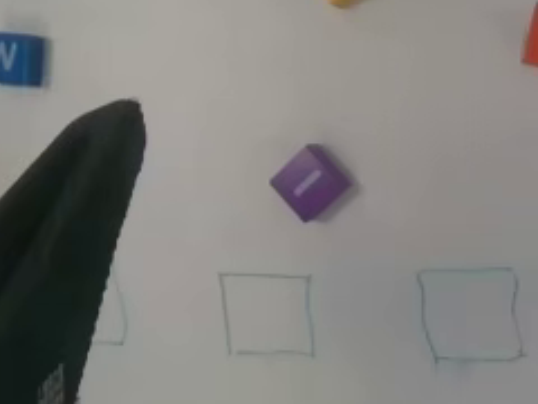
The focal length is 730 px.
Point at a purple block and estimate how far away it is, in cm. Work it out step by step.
Location: (310, 182)
Endpoints: (287, 203), (332, 163)
Size in the image = sqrt((332 - 287)^2 + (203 - 163)^2) = 60 px
Actual size: about 3.2 cm
Distance from the camera = focal length * actual size / size in the image = 730 * 3.2 / 60 = 38.9 cm
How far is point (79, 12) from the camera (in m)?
0.42
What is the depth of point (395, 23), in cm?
37.9
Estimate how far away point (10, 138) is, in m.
0.43
